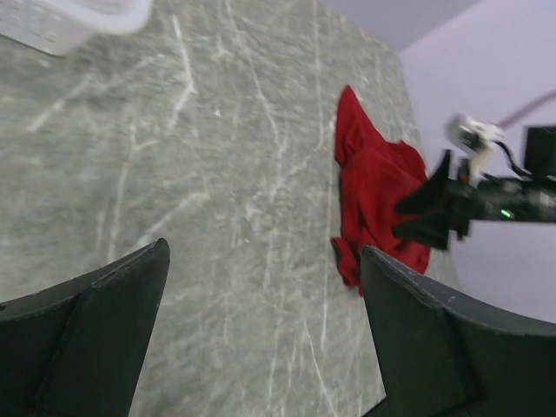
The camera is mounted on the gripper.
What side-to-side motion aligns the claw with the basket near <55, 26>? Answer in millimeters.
171 millimeters to the left, more or less.
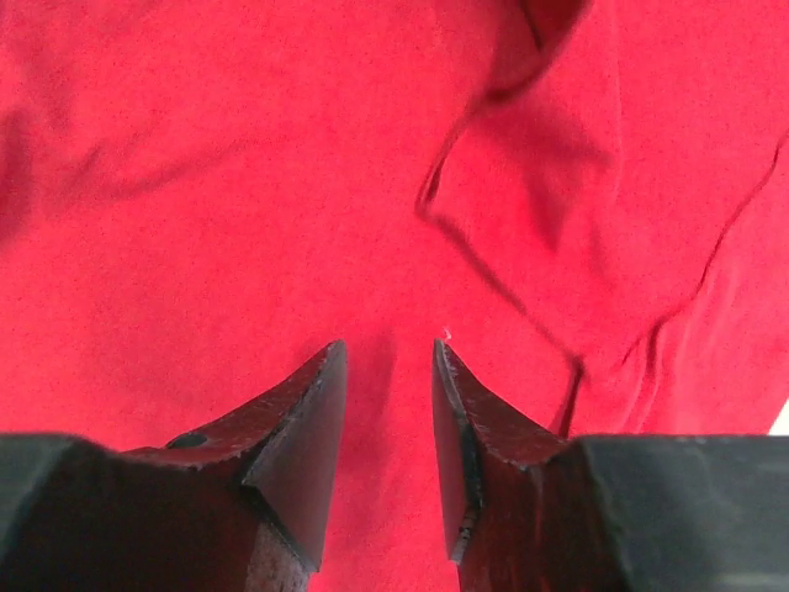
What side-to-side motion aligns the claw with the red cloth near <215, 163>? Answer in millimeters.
58 millimeters to the left, more or less.
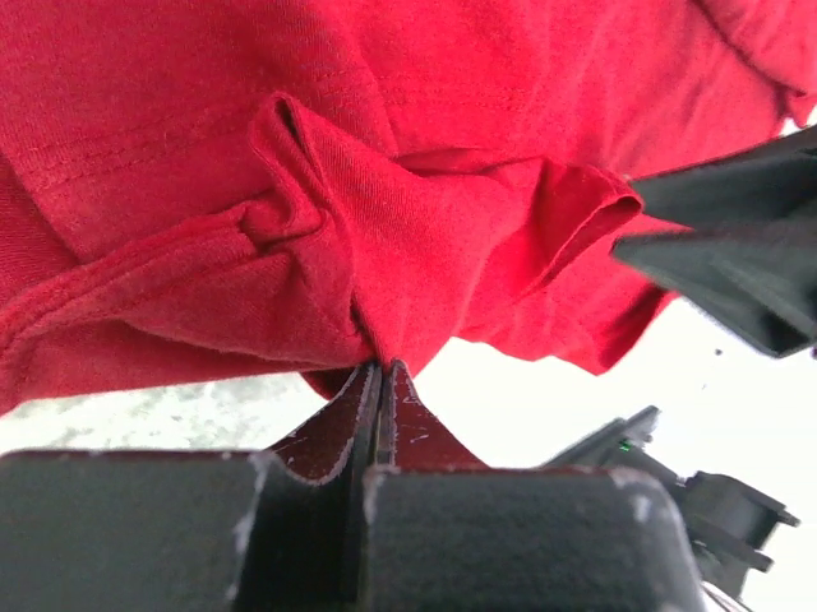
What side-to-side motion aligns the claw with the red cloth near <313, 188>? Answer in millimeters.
21 millimeters to the left, more or less.
